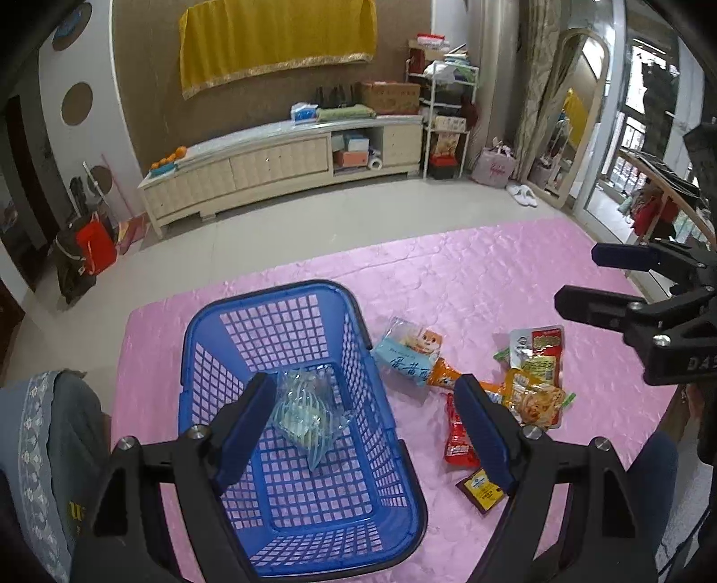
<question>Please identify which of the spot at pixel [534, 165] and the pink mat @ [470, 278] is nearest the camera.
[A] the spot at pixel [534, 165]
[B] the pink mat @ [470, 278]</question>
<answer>B</answer>
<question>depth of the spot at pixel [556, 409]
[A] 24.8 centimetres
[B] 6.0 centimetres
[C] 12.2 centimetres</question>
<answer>A</answer>
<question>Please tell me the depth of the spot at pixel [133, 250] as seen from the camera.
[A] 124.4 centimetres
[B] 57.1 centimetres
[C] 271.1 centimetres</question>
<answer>A</answer>
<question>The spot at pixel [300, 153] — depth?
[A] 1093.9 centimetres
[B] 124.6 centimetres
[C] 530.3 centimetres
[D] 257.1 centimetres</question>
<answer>B</answer>
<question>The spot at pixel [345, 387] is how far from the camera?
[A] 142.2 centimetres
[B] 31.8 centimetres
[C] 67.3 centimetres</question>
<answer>B</answer>
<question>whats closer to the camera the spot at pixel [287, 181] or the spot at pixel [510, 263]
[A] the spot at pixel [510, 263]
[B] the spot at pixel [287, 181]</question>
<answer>A</answer>
